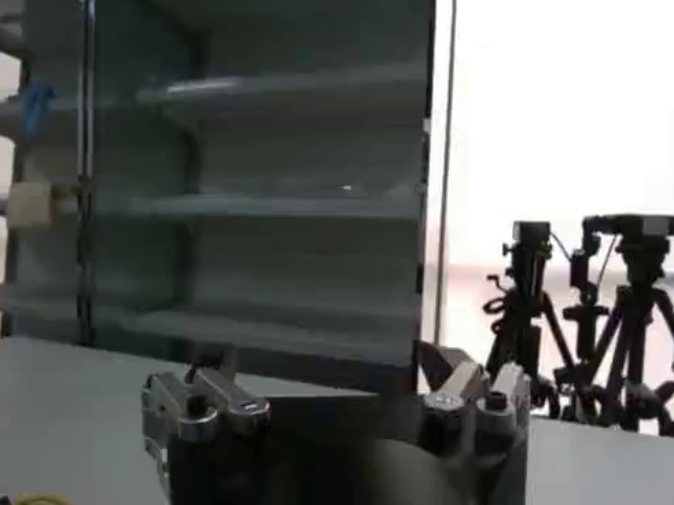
Which is the closer of the two, point (83,367) or point (632,324)? Reply in plain English.
Answer:
Point (83,367), by the look of it.
i need the depth for point (505,114)
Reply in plain English.
Answer:
I'd say 59.9in.
Given point (632,286) and point (228,166), return the one closer to the camera. Reply in plain English.
Answer:
Point (632,286) is the nearer one.
